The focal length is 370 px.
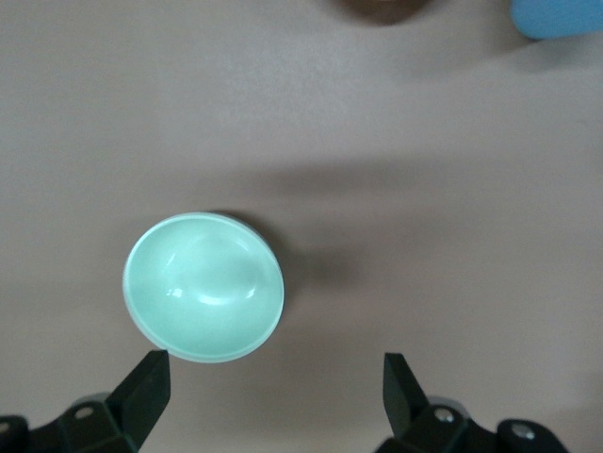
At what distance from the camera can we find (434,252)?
350mm

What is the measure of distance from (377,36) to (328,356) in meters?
0.307

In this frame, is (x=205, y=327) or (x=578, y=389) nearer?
(x=205, y=327)

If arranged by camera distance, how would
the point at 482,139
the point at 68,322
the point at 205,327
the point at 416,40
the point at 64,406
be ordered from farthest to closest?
the point at 64,406
the point at 68,322
the point at 205,327
the point at 482,139
the point at 416,40

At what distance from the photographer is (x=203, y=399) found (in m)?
0.401

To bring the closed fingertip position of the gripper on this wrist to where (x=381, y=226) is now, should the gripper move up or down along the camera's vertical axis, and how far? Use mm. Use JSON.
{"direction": "up", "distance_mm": 62}

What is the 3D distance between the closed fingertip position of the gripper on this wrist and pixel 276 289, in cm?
16.9

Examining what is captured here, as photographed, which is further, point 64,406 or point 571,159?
point 64,406

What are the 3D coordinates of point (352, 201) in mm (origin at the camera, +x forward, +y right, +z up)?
(337, 45, 24)

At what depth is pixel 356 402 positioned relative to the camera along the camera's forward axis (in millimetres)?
398

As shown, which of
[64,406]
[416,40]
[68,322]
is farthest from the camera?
[64,406]

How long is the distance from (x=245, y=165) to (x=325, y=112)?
0.085m

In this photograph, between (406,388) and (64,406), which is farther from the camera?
(64,406)

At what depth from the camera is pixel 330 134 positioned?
32.1 cm

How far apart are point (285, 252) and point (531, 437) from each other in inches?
10.77

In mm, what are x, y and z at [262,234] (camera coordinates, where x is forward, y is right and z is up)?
(348, -40, -6)

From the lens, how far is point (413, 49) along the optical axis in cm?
30.2

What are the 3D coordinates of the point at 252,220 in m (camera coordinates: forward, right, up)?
(0.345, -0.048, 0.007)

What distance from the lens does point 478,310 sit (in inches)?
14.41

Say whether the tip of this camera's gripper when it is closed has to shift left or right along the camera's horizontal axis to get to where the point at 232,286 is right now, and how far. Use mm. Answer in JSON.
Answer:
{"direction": "left", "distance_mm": 59}

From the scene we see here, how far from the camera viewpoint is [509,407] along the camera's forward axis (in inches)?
15.65

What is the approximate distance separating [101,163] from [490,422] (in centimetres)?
48.6

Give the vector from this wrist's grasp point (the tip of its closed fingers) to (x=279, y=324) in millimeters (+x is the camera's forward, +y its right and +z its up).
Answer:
(211, -14, -39)

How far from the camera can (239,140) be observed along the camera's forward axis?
324 mm

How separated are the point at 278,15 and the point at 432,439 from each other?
12.20 inches

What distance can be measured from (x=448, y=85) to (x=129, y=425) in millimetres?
321

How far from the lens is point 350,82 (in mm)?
309
